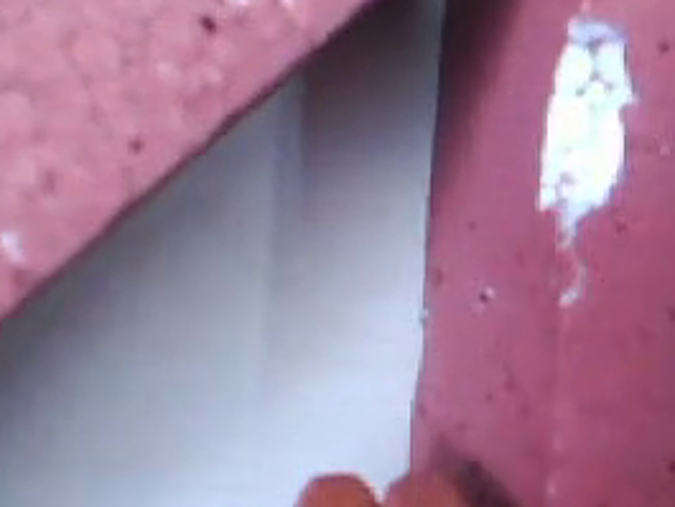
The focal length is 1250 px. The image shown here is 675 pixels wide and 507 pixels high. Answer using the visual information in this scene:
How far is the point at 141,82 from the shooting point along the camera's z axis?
0.335ft

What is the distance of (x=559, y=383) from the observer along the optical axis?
10.6 centimetres

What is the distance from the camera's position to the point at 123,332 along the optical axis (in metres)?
0.145

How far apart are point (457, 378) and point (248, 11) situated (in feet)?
0.160

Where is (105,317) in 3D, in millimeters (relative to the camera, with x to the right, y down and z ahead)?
(-27, 7, 145)

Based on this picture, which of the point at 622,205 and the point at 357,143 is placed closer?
the point at 622,205

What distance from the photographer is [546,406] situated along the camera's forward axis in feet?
0.354

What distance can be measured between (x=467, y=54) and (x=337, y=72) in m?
0.019

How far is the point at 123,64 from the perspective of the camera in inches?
4.01

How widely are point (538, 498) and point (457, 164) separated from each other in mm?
45

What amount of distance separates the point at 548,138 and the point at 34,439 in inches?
2.75

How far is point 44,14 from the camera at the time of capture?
0.101 metres

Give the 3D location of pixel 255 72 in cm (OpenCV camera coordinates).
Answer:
(-0.7, -1.5, 10.4)

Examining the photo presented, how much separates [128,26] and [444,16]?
2.37 inches

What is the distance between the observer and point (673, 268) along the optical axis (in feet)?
0.354

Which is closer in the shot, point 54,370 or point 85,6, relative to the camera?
point 85,6

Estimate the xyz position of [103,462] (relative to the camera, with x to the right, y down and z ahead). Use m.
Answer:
(-0.027, 0.024, 0.144)

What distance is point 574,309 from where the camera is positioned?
0.349 ft

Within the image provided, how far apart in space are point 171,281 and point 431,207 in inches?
1.26

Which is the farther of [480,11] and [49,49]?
[480,11]

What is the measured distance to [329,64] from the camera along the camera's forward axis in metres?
0.151
